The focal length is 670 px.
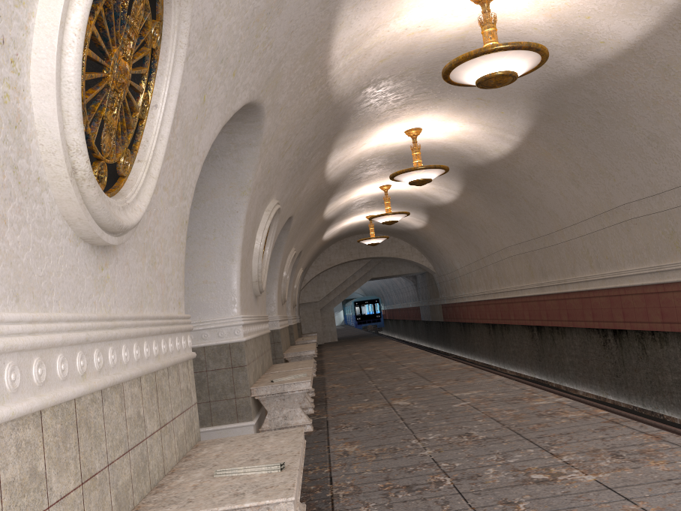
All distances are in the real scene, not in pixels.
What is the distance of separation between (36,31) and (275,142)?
15.9 feet

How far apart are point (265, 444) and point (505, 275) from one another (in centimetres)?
1403

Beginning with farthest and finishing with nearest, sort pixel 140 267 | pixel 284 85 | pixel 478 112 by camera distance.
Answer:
pixel 478 112, pixel 284 85, pixel 140 267

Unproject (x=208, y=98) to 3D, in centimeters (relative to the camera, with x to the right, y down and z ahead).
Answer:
(-77, -91, 387)

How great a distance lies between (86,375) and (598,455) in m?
3.41

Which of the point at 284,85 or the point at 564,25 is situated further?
the point at 564,25

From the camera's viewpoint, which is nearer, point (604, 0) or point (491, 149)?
point (604, 0)

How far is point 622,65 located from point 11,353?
7294mm

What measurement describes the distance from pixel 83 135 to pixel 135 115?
778 mm

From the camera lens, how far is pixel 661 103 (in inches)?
294

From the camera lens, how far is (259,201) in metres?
7.21

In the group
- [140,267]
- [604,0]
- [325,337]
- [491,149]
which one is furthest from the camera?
[325,337]

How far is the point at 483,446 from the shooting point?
4994 mm

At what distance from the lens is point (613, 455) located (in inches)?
168

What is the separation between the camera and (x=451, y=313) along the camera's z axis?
24.3m

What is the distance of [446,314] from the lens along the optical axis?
2539cm

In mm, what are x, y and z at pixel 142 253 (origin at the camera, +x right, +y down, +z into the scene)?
(-893, -7, 3023)

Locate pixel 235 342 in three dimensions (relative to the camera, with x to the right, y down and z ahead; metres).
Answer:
(-1.04, 0.86, 6.61)

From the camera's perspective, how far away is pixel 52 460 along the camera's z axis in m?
1.85

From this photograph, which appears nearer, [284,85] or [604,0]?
[284,85]

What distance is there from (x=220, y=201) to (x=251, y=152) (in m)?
0.65

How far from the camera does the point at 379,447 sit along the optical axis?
17.9ft

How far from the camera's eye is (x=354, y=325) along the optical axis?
50028 millimetres
